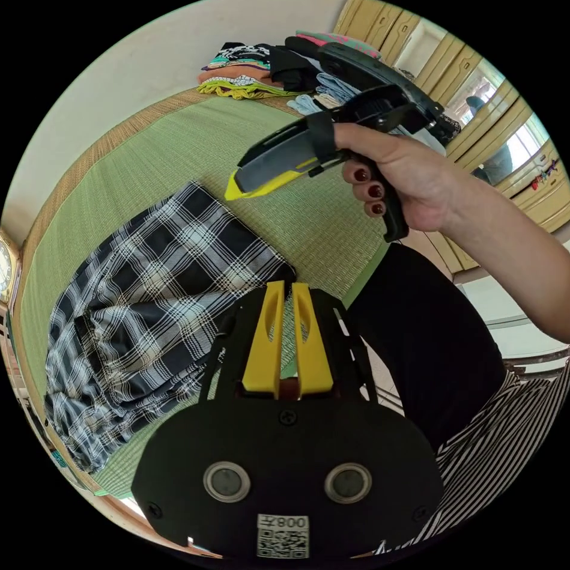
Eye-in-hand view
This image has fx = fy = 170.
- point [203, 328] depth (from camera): 182 mm.
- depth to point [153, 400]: 153 mm.
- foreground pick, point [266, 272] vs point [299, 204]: Point [266, 272].
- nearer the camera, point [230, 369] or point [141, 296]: Point [230, 369].
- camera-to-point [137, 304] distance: 172 mm.
